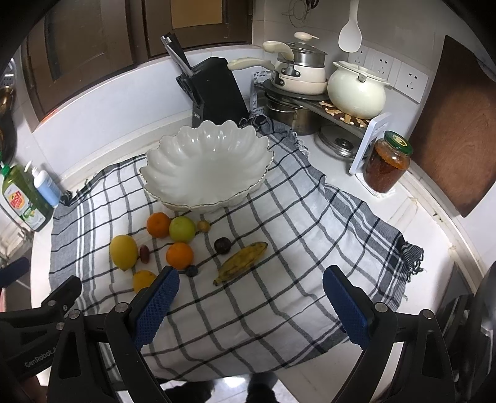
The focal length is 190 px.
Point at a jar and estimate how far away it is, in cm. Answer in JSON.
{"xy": [388, 162], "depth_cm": 34.1}
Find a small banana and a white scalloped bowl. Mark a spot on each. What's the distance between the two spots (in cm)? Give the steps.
Small banana: pixel (240, 262), depth ≈ 28.9 cm
White scalloped bowl: pixel (205, 168), depth ≈ 44.0 cm
Offset in the image plane ≈ 20.5 cm
Depth offset = 44.0 − 28.9 = 15.1 cm
Distance = √(offset in the image plane² + depth offset²) = √(20.5² + 15.1²) = 25.5 cm
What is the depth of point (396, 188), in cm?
43.8
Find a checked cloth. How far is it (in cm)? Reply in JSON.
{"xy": [272, 318], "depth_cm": 25.9}
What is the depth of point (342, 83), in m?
0.34
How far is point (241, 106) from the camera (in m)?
0.50
